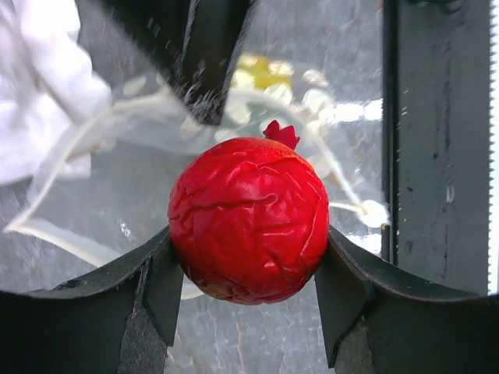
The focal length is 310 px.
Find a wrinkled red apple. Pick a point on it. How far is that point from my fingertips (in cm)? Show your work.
Where the fingertips would meet: pixel (250, 226), depth ≈ 14.9 cm
Wrinkled red apple: pixel (248, 214), depth ≈ 10.1 cm
Forward = object depth - fingertip depth = 10.1 - 14.9 = -4.8 cm
Right of the fingertips ≈ 0.0 cm
Down from the fingertips ≈ -1.0 cm
Distance = √(forward² + right² + down²) = √((-4.8)² + 0.0² + (-1.0)²) = 4.9 cm
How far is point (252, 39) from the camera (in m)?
0.366
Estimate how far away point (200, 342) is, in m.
0.384
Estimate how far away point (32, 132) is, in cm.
31.0
